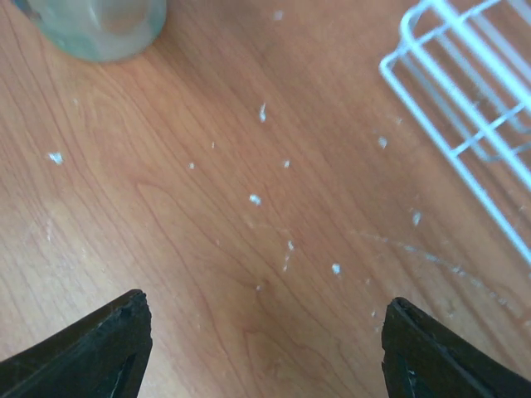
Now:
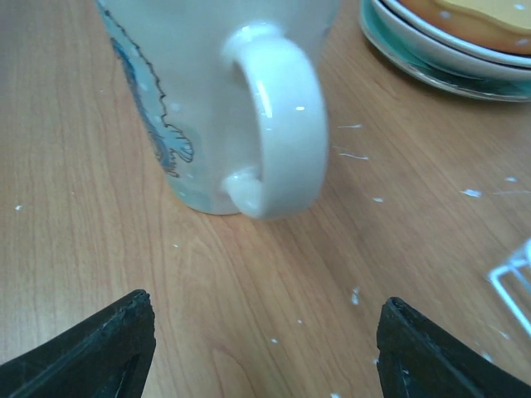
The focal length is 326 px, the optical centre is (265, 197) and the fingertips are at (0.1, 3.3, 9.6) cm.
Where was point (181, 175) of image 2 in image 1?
[42, 14]
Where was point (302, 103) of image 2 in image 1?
out of view
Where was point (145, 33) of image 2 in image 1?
out of view
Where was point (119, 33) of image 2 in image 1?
out of view
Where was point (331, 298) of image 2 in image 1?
[240, 118]
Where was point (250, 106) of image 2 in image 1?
out of view
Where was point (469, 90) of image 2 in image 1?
out of view
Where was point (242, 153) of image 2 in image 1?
out of view
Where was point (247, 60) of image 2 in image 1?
out of view
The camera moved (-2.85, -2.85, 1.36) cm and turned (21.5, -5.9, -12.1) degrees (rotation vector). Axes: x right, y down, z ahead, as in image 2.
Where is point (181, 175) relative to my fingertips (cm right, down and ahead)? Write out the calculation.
In image 1: (42, 14)
Lens distortion: small
Without the rotation = (42, 14) rotated by (-21.5, 5.9, 12.1) degrees = (137, 127)
Disparity in y = 127 - 175 = -48 px
Pixels from centre = 127 - 197 = -70 px
Depth = (focal length * move down - pixels from centre * move ahead) / disparity = (326 * (-2.85) - (-70) * 1.36) / (-48) = (-929.1 - (-95.2)) / (-48) = -833.9 / (-48) = 17.4 cm
Right of the camera = (x - centre x) * depth / focal length = (181 - 265) * 17.4 / 326 = -4.5 cm
Down from the camera = (y - centre y) * depth / focal length = (175 - 197) * 17.4 / 326 = -1.2 cm
From the fingertips = (right, down, depth) - fingertips = (-4.5, -1.2, 17.4) - (0.1, 3.3, 9.6) = (-4.6, -4.5, 7.8) cm
Is that point where the fingertips would close? no
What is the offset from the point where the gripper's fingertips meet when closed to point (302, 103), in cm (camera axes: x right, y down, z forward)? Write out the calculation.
In image 1: out of view, so can't triangulate
Depth by eye: about 8.7 cm
Right of the camera = (x - centre x) * depth / focal length = (302 - 265) * 8.7 / 326 = 1.0 cm
Down from the camera = (y - centre y) * depth / focal length = (103 - 197) * 8.7 / 326 = -2.5 cm
From the fingertips = (right, down, depth) - fingertips = (1.0, -2.5, 8.7) - (0.1, 3.3, 9.6) = (0.9, -5.8, -0.9) cm
Is that point where the fingertips would close? no
